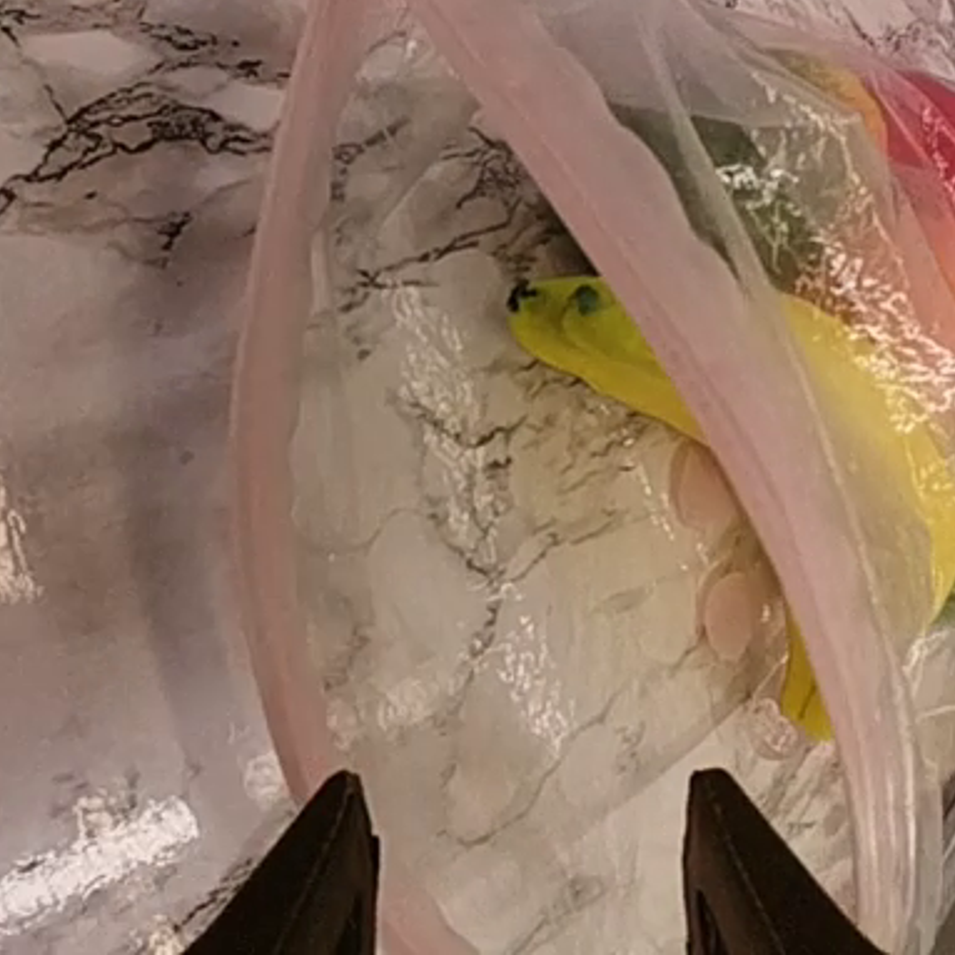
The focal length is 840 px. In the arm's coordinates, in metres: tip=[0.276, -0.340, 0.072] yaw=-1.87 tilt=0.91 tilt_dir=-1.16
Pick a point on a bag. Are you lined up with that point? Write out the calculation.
Bag: pixel (482, 412)
Where the gripper would land if it went straight down: (276, 697)
Error right in the image ≈ 0.051 m
Error up in the image ≈ 0.053 m
Image right, in the arm's axes = (cos(yaw), sin(yaw)) = (cos(-1.87), sin(-1.87)) = (-0.295, -0.956)
Image up, in the arm's axes = (-sin(yaw), cos(yaw)) = (0.956, -0.295)
Move = error right * image right + error up * image up = 0.051 * (-0.295, -0.956) + 0.053 * (0.956, -0.295) = (0.036, -0.064) m
Target = tip + move = (0.276, -0.340) + (0.036, -0.064) = (0.312, -0.404) m
Distance to move = sqrt(0.036^2 + (-0.064)^2) = 0.073 m
Lined up (within 0.02 m)? 0.073 >= 0.02, so no
